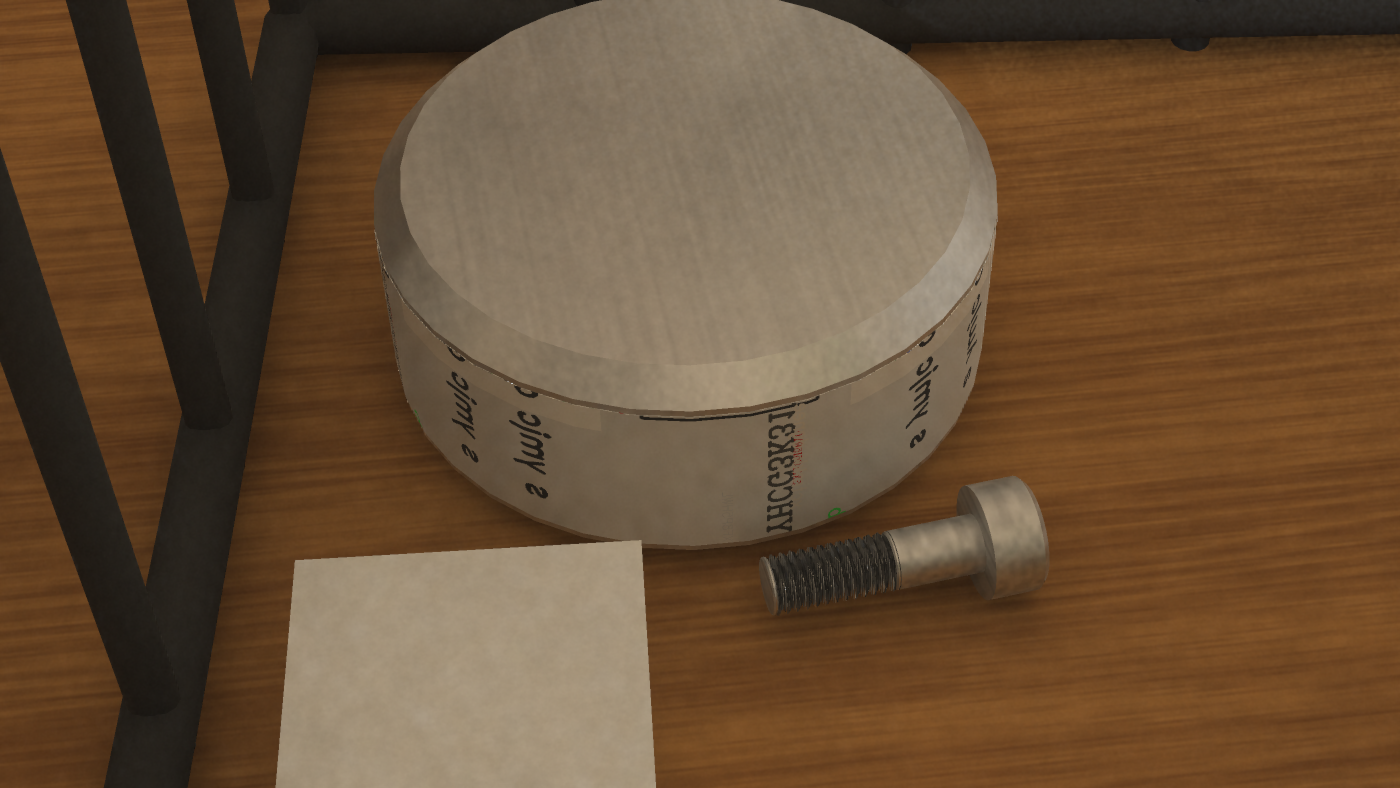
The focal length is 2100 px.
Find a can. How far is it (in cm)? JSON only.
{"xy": [687, 268], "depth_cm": 27.0}
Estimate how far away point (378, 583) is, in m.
0.231
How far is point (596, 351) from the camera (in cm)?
26.0
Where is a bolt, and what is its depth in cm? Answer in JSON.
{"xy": [924, 553], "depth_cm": 26.9}
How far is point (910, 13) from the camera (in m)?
0.349
